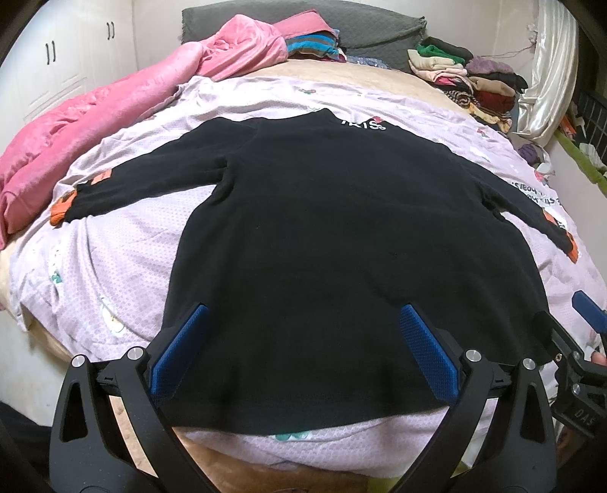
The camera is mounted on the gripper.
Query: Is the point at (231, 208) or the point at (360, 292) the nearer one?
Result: That would be the point at (360, 292).
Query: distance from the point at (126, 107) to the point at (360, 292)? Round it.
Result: The distance is about 0.64m.
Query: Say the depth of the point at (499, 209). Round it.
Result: 0.27m or so.
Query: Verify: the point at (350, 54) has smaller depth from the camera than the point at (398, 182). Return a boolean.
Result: false
